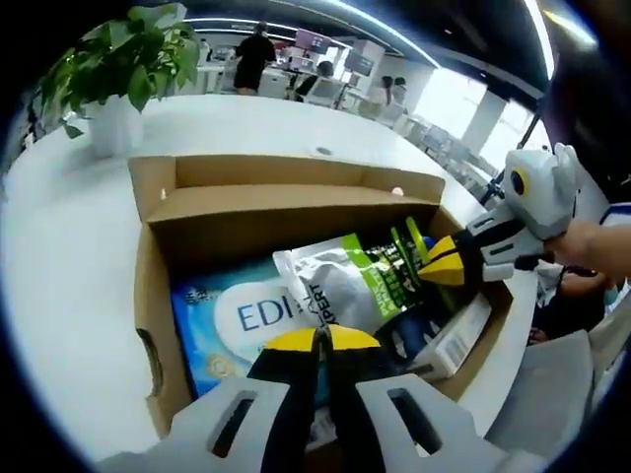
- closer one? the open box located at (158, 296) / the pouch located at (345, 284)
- Closer: the open box
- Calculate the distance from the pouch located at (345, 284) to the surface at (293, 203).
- That's roughly 67 mm.
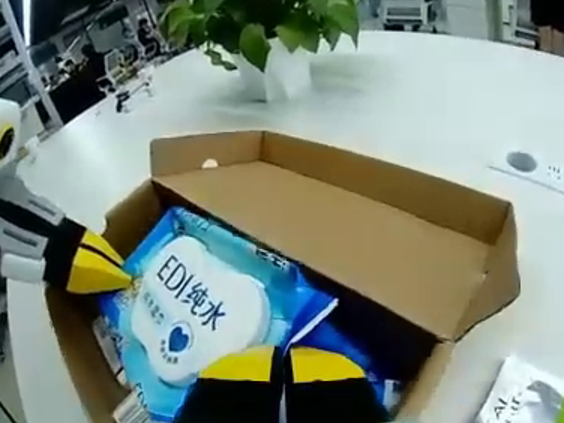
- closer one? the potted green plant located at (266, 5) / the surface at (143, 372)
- Closer: the surface at (143, 372)
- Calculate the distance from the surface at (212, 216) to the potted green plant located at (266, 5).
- That's roughly 401 mm.
